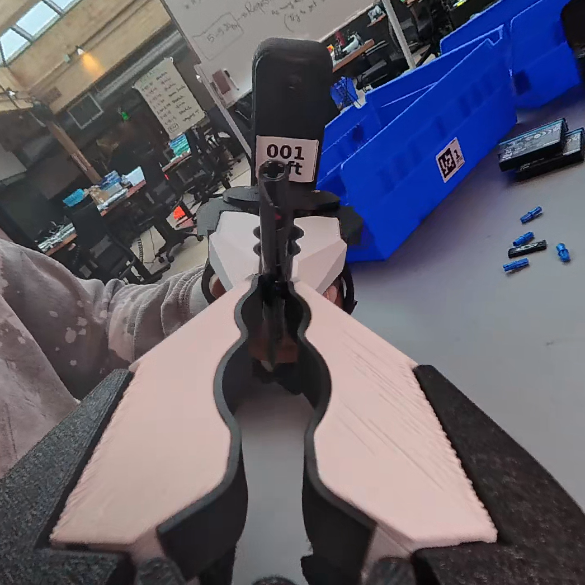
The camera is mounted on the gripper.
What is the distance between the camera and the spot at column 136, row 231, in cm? About 495.3cm
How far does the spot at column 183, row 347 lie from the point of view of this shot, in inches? About 3.9in
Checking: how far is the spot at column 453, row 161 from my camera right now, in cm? About 48.4cm
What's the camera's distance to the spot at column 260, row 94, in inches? About 10.6in
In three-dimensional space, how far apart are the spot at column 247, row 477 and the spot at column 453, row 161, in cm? About 37.7cm
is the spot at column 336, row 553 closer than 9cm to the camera Yes
